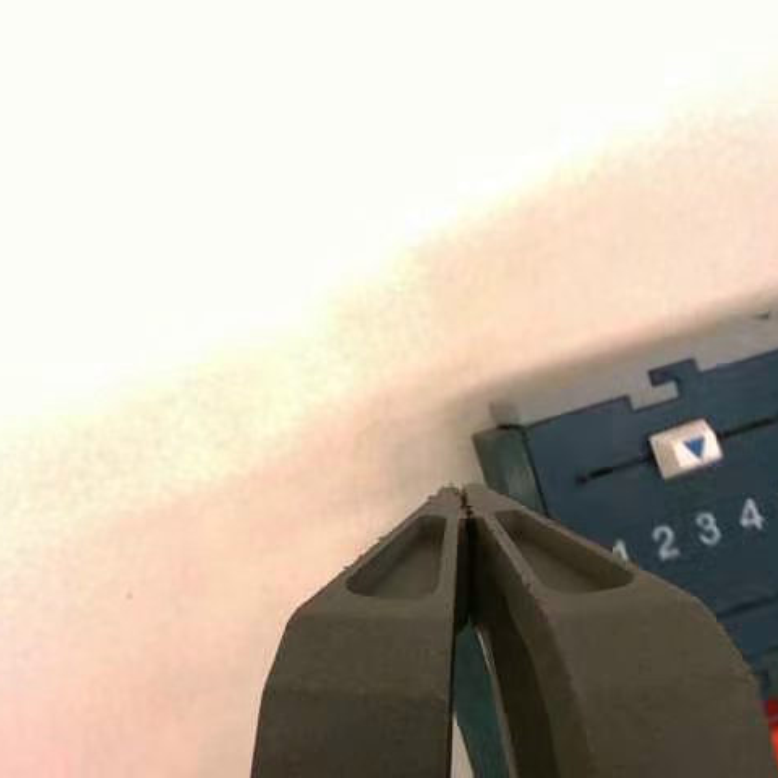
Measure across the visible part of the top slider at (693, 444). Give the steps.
Physical size ≈ 2.1 cm
Opposite edges: (655, 458), (717, 436)
Apparent size = sqrt((717 - 655)^2 + (458 - 436)^2) = 66 px
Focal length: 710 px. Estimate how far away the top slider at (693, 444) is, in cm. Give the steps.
Distance from the camera = focal length * physical size / apparent size = 710 * 2.1 / 66 = 22.6 cm
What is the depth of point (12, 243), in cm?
31.8
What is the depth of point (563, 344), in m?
0.319
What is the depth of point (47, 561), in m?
0.311
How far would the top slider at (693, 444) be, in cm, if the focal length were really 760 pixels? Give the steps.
Distance from the camera = focal length * physical size / apparent size = 760 * 2.1 / 66 = 24.2 cm
